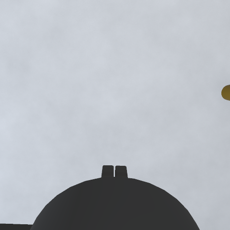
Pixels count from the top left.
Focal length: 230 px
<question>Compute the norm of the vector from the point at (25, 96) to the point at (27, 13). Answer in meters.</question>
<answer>Estimated: 0.105 m.</answer>
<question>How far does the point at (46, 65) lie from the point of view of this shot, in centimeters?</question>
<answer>I'd say 30.3 cm.</answer>
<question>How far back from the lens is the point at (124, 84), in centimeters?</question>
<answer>Depth: 30.8 cm.</answer>
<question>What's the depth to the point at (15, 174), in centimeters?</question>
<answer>33.1 cm from the camera.</answer>
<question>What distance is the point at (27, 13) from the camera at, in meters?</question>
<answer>Depth: 0.291 m.</answer>
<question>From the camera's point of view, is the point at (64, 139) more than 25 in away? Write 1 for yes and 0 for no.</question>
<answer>0</answer>
